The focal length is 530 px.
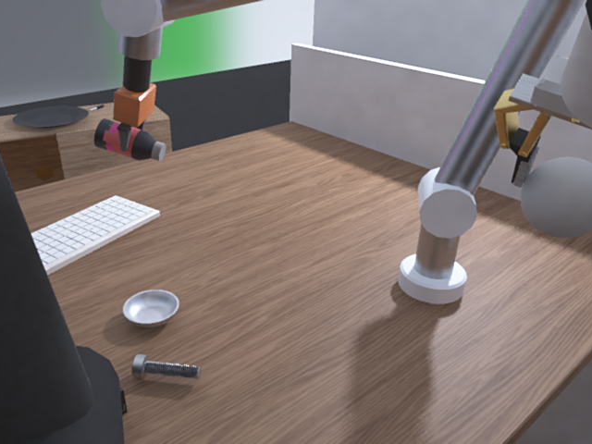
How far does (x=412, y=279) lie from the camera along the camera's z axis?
841mm

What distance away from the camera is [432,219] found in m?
0.782

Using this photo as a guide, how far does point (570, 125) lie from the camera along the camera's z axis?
106.8cm

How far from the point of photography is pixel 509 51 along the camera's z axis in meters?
0.686

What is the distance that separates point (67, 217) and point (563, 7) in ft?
2.910

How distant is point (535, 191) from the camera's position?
0.435 meters

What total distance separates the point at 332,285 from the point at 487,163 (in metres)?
0.306

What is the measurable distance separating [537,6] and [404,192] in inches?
23.31

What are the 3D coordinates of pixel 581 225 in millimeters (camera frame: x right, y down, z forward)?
(222, 3, 424)

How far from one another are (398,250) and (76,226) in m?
0.609

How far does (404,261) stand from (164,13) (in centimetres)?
52.9

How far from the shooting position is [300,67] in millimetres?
1568

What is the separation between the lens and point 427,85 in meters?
1.273

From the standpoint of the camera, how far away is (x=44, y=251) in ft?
2.976

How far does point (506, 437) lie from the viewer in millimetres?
620

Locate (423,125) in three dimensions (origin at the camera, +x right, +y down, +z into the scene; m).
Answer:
(0.312, -0.238, 1.316)

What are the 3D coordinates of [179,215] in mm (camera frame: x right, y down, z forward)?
(-240, -14, 1080)
